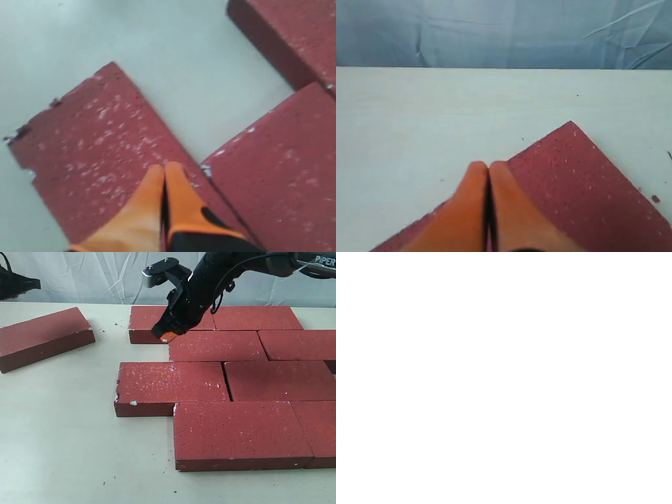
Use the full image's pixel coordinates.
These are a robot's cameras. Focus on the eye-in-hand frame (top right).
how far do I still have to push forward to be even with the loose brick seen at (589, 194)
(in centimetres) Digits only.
9.2
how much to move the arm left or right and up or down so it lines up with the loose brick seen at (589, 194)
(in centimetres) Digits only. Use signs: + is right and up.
[7.3, -7.1]
